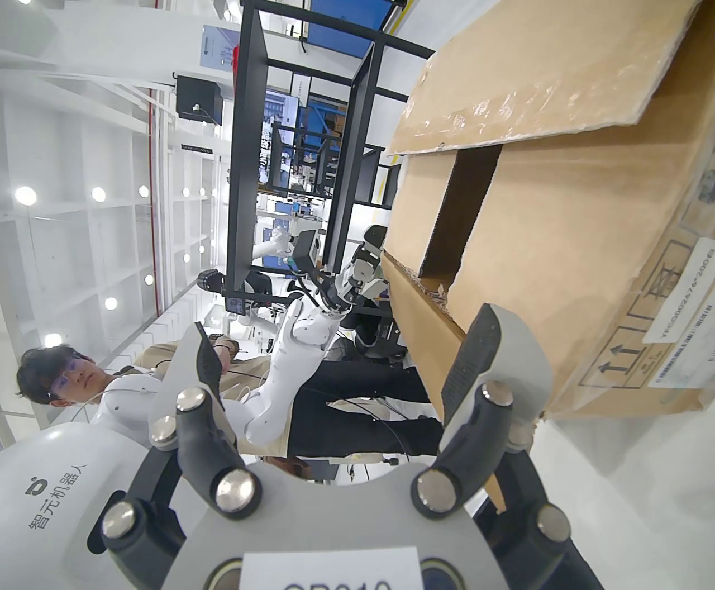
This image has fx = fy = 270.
Determine whether pixel <566, 303> is positioned farther from the camera than pixel <540, 359>. Return JSON.
Answer:
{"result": true}
How far is pixel <601, 477> from where the picture was taken (mm)? No need to be exact. Return JSON.
Answer:
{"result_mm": 210}
Please report the distance between the lens and pixel <522, 494>. [mm] No need to be exact. Return JSON.
Answer:
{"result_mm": 68}
Would you say pixel <510, 185> or pixel <368, 194> is farther from the camera? Return JSON.
Answer:
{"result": "pixel <368, 194>"}
what depth is pixel <505, 370> at
[mm] No need to be exact. Return JSON.
Answer:
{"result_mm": 76}
